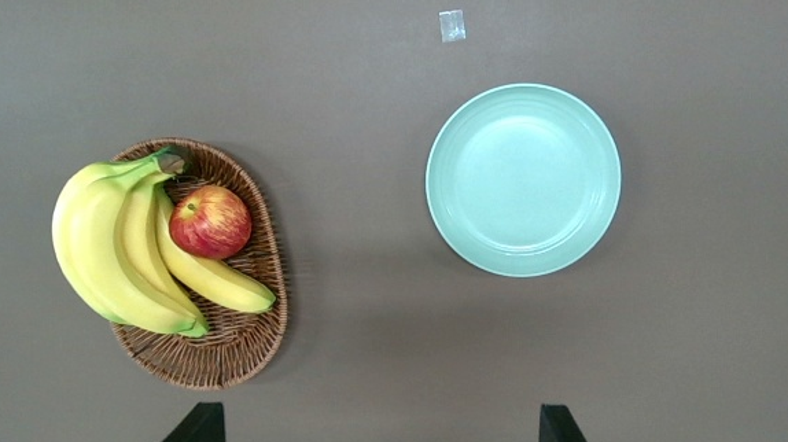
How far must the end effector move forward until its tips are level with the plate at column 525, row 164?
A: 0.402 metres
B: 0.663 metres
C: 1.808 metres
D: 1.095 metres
A: 0.402 metres
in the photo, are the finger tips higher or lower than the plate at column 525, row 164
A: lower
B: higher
A: lower
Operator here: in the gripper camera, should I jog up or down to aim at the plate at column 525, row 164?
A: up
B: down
A: up
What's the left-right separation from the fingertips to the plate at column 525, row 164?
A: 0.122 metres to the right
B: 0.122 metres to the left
A: 0.122 metres to the right
